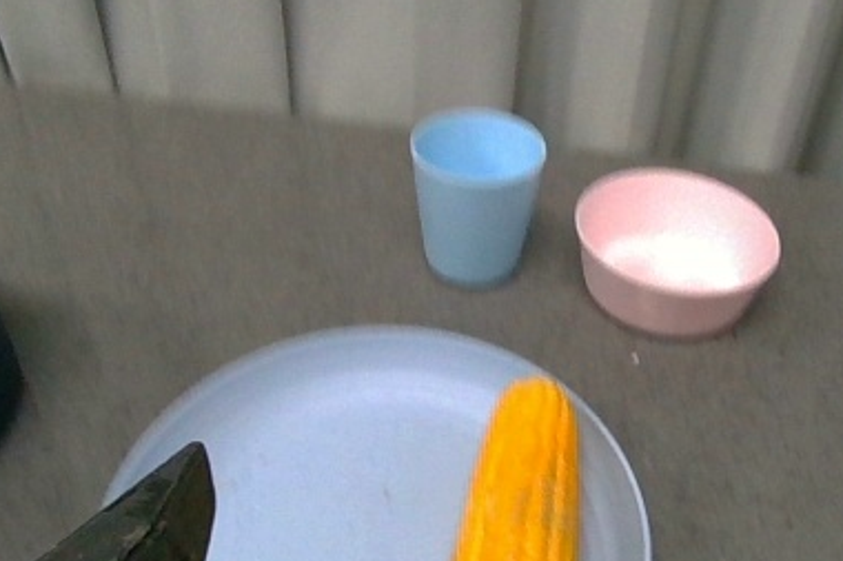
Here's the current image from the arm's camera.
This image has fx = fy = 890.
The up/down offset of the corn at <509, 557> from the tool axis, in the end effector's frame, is 0.189m down.
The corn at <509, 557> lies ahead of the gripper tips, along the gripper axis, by 0.156m.
